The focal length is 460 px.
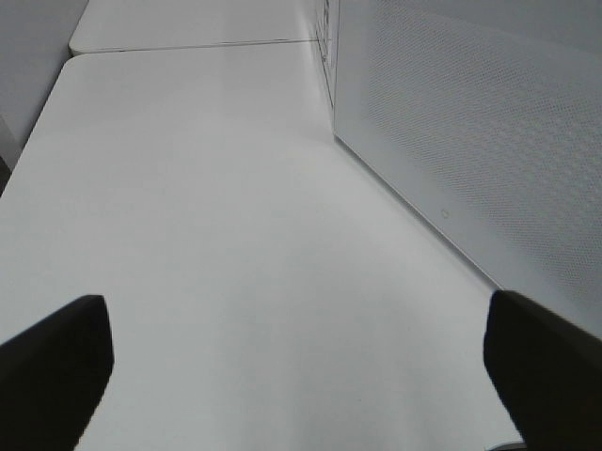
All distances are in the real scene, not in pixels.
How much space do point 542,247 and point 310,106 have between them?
256mm

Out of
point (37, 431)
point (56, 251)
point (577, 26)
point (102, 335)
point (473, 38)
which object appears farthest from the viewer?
point (56, 251)

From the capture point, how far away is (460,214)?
0.32 m

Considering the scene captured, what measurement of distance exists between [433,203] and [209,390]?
0.652 feet

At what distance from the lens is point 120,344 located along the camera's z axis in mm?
302

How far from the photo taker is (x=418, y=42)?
11.60 inches

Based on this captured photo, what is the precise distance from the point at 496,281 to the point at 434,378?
0.263ft

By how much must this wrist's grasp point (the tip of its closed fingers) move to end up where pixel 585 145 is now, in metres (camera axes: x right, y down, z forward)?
(0.134, -0.060, 0.098)

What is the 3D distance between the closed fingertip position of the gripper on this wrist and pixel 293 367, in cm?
17.9

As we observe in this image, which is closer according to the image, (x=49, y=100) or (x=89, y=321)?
(x=89, y=321)

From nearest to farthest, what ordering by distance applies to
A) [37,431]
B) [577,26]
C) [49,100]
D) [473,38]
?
[37,431]
[577,26]
[473,38]
[49,100]

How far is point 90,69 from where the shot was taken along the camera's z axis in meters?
0.52

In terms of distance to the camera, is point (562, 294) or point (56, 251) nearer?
point (562, 294)

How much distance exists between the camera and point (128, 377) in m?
0.29

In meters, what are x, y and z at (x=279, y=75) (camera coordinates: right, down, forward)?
(-0.020, -0.137, 0.491)

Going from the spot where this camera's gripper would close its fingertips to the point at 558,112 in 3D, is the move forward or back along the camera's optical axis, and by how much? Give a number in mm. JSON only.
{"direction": "forward", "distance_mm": 104}

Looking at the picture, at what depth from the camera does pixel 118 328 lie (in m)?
0.31

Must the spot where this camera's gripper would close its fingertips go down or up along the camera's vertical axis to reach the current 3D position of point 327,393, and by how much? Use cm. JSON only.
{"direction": "down", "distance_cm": 7.9}

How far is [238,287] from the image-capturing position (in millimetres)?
325

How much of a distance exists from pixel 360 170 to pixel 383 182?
0.89 inches

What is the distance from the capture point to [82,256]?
0.35 meters

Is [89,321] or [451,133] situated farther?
[451,133]

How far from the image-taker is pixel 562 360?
3.60 inches

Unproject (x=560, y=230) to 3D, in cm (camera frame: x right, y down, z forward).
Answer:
(13.9, 1.4, 25.1)

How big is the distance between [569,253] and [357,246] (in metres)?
0.14

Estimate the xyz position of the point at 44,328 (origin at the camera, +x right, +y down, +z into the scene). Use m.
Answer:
(-0.053, 0.025, 0.097)
